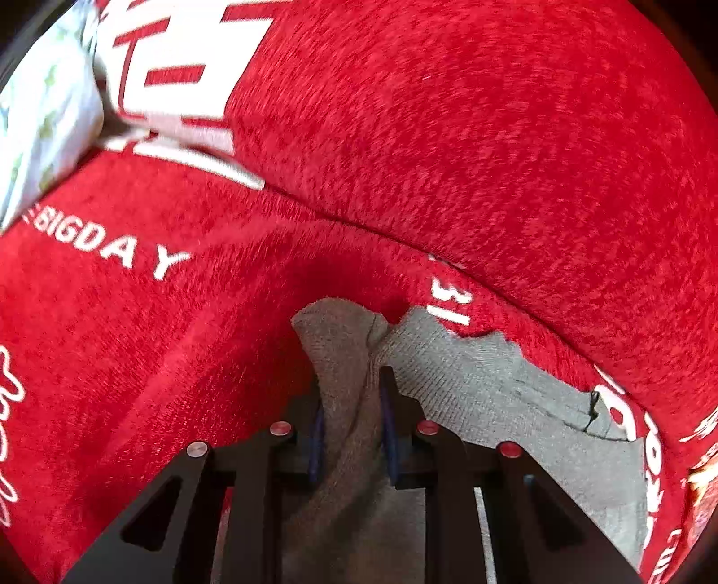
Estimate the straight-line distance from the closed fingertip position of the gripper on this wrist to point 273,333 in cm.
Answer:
5.0

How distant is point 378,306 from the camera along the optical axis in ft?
0.53

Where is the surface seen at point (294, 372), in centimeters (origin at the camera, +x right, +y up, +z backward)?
(-2.9, -3.3, -13.3)

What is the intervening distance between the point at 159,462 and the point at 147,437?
0.046 ft

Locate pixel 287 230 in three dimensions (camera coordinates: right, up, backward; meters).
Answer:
(-0.044, 0.053, -0.183)

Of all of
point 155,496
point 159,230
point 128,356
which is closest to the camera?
point 155,496

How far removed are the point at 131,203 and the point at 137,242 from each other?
45mm

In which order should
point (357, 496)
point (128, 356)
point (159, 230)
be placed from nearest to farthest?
1. point (357, 496)
2. point (128, 356)
3. point (159, 230)

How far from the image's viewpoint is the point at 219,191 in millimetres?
190

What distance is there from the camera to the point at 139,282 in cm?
13.6

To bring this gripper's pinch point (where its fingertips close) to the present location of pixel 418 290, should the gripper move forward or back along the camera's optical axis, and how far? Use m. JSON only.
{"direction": "forward", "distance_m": 0.036}

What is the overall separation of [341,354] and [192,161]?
219 millimetres

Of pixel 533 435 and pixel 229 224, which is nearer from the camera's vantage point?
pixel 533 435

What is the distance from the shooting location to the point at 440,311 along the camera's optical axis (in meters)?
0.16

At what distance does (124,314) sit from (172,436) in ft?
0.26

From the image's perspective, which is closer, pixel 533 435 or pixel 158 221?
pixel 533 435

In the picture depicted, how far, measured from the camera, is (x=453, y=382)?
0.420ft

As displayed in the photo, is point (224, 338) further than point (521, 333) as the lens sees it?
No

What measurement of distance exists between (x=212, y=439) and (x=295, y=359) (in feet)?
0.19

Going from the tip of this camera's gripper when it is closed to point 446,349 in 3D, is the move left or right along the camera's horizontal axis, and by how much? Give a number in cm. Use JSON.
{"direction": "right", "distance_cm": 4.8}

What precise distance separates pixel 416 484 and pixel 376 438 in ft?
0.11

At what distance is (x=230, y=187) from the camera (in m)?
0.19

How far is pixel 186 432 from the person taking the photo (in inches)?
4.11

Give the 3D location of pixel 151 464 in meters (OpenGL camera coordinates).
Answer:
(-0.097, -0.076, -0.090)

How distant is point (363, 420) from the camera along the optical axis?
0.10 m

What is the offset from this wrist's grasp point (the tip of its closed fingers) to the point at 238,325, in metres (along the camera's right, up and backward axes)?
(-0.064, 0.026, -0.014)

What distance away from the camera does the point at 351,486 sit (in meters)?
0.09
